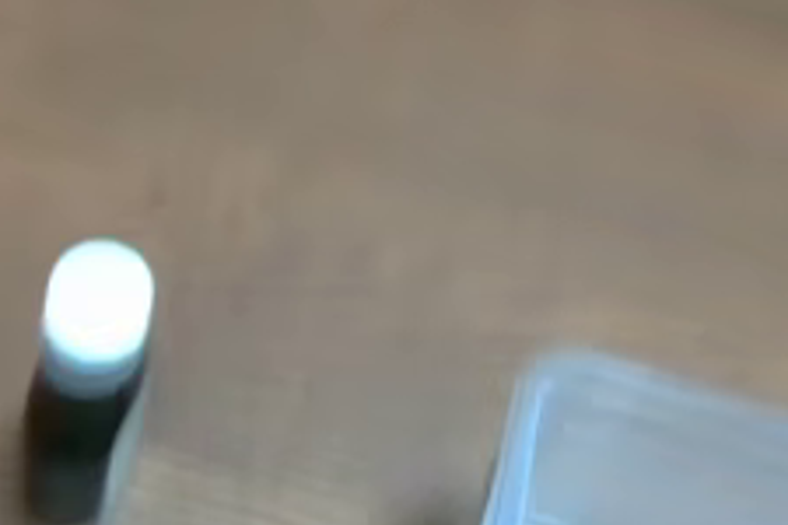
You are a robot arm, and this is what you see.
What depth does the camera see the dark bottle at?
=> About 13.1 inches from the camera.
To pick up the dark bottle, how wide is it across?
=> roughly 1.2 inches
